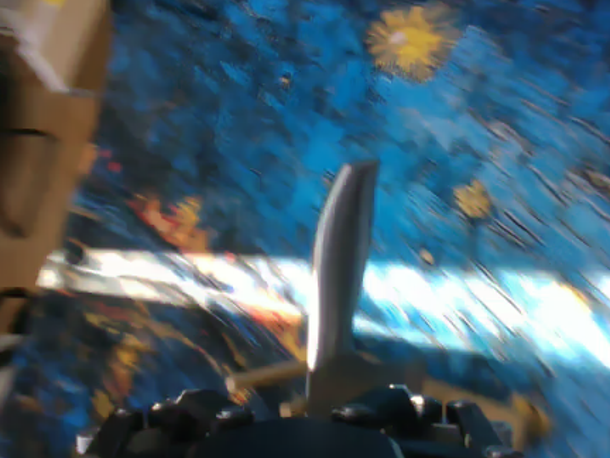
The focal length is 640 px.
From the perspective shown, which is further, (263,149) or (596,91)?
(263,149)

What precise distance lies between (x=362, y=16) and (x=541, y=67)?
0.13 m

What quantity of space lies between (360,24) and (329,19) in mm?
25

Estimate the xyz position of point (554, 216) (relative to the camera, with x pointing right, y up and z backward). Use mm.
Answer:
(147, 7, -378)

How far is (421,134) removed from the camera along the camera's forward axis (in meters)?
0.42

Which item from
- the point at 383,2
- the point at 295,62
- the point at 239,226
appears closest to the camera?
the point at 383,2

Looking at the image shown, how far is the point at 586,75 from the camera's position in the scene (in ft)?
1.21

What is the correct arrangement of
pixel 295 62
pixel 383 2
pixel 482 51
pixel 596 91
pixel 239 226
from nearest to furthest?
pixel 596 91
pixel 482 51
pixel 383 2
pixel 295 62
pixel 239 226

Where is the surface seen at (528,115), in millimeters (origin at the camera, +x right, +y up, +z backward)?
(135, 69, -386)

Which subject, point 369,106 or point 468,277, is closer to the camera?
point 468,277

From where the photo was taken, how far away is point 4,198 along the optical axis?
2099 mm

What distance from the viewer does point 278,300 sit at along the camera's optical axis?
1.599 ft

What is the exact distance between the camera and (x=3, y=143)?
6.794 feet

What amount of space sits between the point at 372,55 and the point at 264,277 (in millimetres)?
183

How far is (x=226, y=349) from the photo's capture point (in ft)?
1.68

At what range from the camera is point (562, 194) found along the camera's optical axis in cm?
37.5

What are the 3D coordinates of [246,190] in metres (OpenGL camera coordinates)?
(-0.046, 0.030, -0.496)

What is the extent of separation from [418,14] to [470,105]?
72mm

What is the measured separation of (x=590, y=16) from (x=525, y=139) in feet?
0.25

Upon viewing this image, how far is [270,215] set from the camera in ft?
1.60

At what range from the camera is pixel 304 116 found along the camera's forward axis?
46.7 centimetres

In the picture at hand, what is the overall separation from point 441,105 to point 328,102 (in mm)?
84
